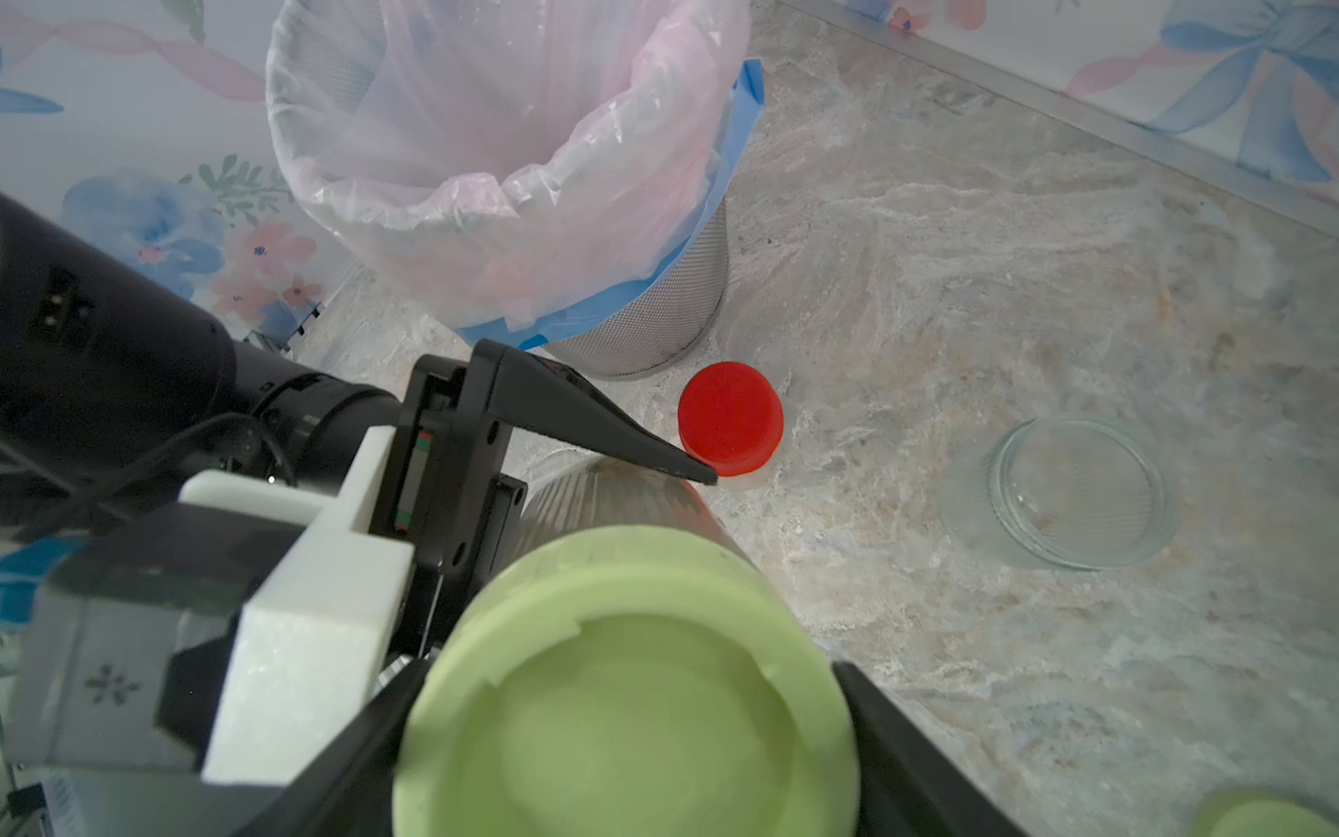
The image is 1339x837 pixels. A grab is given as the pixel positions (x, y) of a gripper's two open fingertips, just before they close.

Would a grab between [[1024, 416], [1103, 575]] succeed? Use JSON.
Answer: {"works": true}

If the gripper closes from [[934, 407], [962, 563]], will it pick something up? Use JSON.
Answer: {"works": false, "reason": "slips"}

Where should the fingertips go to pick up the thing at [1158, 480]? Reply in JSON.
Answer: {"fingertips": [[1022, 416], [1088, 579]]}

